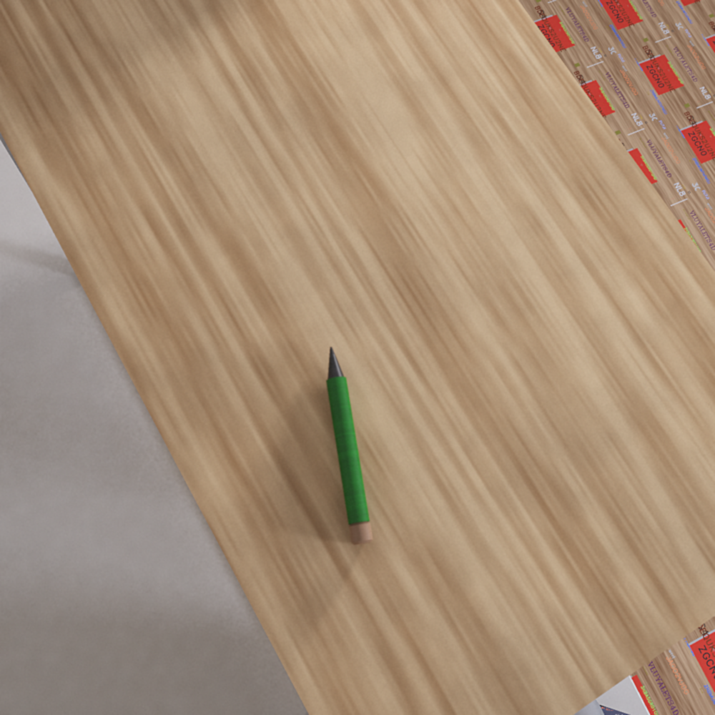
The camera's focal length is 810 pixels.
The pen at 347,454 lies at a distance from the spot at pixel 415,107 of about 180 millimeters.
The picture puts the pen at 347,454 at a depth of 342 millimeters.
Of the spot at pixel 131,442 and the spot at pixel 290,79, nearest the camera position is the spot at pixel 290,79.
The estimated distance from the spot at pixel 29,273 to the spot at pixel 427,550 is 631 millimeters.
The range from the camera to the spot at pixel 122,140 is 384 millimeters.
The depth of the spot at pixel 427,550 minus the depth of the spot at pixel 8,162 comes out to -518 millimeters.
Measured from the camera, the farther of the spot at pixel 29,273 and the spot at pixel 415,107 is the spot at pixel 29,273.
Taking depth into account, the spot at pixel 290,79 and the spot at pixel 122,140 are 88 millimeters apart.
